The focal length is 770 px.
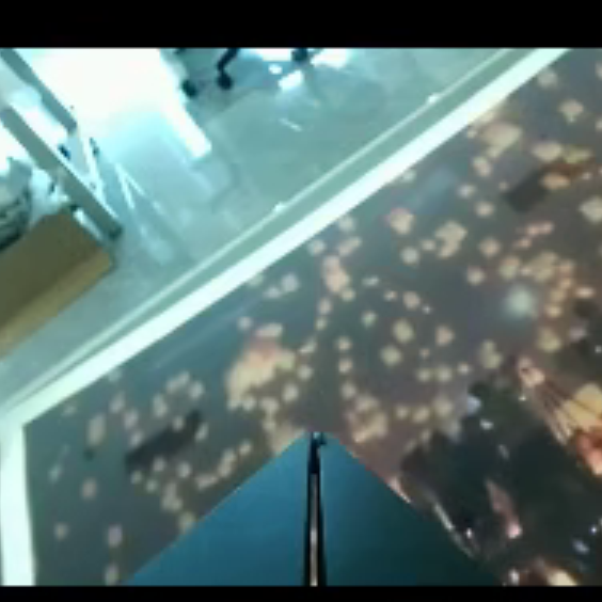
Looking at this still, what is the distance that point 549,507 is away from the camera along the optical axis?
56.5 cm

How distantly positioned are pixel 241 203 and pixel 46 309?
981 millimetres

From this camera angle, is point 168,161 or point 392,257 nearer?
point 392,257

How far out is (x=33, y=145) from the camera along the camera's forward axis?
3.12 metres

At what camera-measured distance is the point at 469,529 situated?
23.12 inches

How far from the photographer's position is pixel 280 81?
3.67 meters

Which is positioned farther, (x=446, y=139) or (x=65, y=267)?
(x=65, y=267)

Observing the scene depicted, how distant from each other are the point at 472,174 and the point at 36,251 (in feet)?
8.90

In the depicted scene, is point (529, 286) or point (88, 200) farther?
point (88, 200)

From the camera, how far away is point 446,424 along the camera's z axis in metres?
0.67

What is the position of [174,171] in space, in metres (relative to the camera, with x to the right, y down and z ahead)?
(-0.593, -0.608, 3.625)

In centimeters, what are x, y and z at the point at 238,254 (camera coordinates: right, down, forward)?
(-8.6, -6.4, 106.5)

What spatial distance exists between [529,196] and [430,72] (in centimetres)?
229.3

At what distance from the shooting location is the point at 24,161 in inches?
142.97

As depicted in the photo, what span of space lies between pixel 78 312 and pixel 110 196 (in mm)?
850

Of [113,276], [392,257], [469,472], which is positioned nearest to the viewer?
[469,472]

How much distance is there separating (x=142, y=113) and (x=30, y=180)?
1.09 meters

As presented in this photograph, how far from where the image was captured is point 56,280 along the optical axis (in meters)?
3.36

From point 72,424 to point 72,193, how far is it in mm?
2485

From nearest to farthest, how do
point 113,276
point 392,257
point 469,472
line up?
point 469,472 < point 392,257 < point 113,276

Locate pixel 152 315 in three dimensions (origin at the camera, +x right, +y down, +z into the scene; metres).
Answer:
(-0.210, 0.020, 1.083)

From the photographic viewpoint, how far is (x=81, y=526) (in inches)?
33.22

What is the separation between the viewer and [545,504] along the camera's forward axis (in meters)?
0.57
